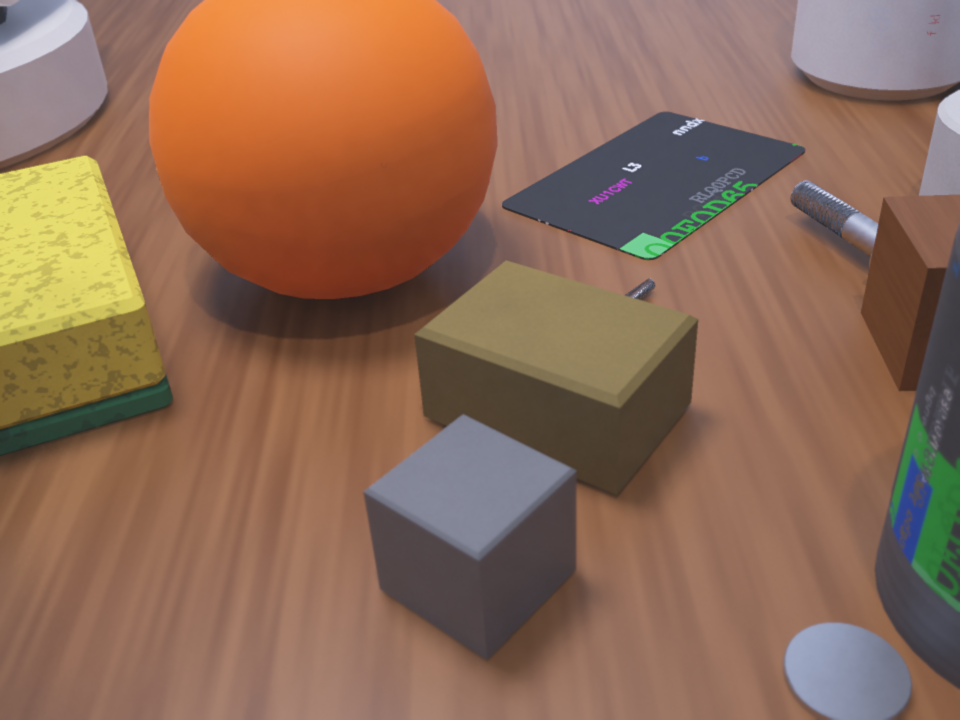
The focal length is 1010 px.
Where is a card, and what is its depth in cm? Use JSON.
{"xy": [654, 183], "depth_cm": 30.0}
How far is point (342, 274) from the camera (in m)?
0.229
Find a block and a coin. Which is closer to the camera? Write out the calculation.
Block: at (560, 369), depth: about 18.8 cm
Coin: at (846, 674), depth: about 15.7 cm
Depths: 15.7 < 18.8
Closer to the camera: coin
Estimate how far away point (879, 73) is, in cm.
33.2
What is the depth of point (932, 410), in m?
0.145
